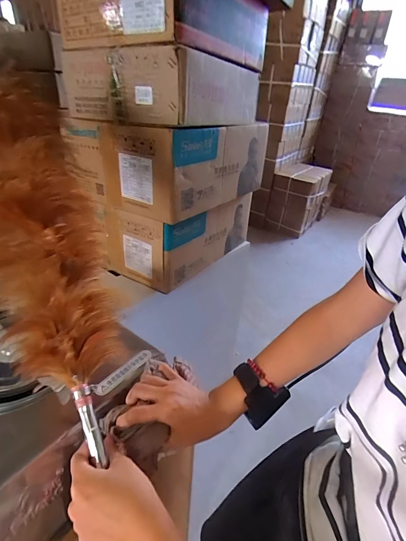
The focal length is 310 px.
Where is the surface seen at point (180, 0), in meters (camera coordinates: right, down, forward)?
(-0.037, -0.445, 0.509)

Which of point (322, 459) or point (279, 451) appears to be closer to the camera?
point (322, 459)

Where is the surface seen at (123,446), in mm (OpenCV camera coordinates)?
(-93, 203, 358)

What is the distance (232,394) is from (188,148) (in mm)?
502

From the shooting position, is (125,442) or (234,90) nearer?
(125,442)

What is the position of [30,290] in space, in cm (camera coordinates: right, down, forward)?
(-20.7, 2.4, 37.1)

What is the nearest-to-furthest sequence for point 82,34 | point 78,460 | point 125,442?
point 78,460
point 125,442
point 82,34

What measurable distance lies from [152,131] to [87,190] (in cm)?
27.8

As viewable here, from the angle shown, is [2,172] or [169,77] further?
[169,77]

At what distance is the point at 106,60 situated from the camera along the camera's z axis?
25.07 inches

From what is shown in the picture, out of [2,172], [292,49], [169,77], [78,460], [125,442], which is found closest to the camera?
[78,460]

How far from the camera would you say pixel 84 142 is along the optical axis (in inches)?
29.34

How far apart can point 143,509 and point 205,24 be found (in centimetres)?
72.8

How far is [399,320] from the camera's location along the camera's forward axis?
23.0 cm

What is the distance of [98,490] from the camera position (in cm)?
28.7

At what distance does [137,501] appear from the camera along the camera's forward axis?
28.1cm

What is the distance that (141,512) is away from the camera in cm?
27.3

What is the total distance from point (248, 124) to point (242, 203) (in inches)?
9.42

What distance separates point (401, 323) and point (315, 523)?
21.8 cm

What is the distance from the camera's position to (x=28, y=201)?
1.275ft

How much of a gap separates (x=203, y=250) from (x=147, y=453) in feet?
1.99

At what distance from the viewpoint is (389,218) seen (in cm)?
30.1

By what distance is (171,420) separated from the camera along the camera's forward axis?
1.220 ft
